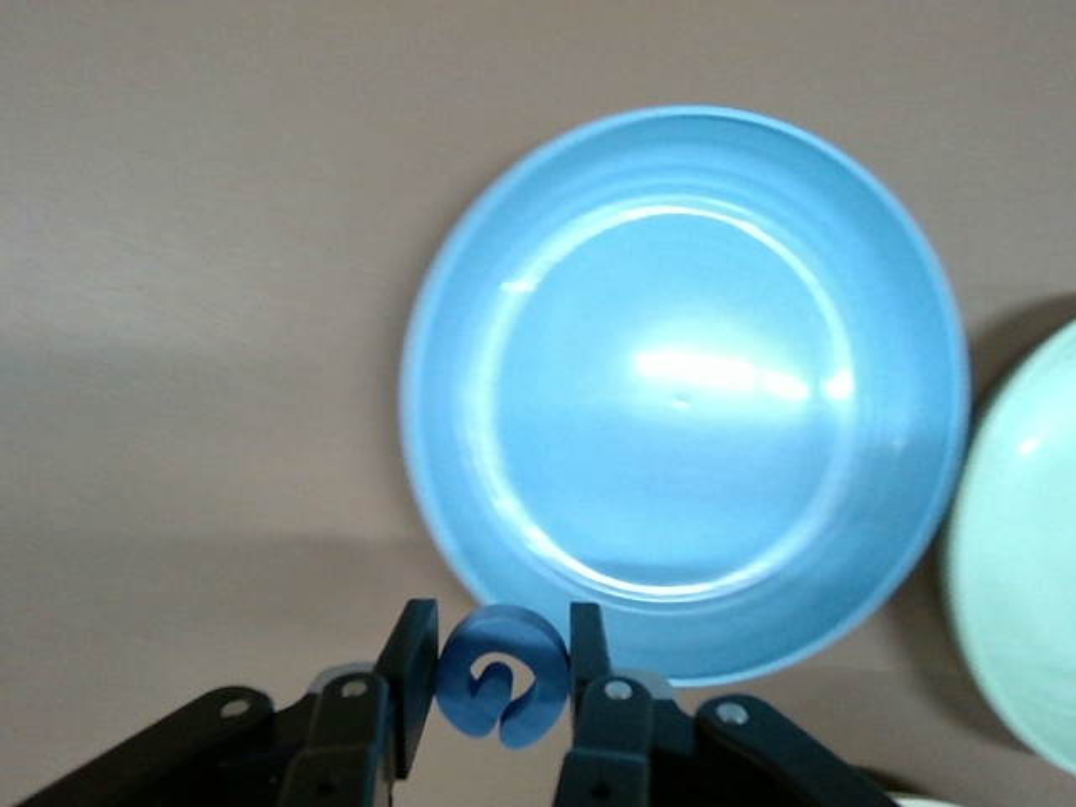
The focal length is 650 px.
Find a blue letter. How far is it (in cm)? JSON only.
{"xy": [495, 676], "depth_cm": 15.4}
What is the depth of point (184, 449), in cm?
22.6
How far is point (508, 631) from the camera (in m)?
0.153
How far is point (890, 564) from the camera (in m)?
0.235
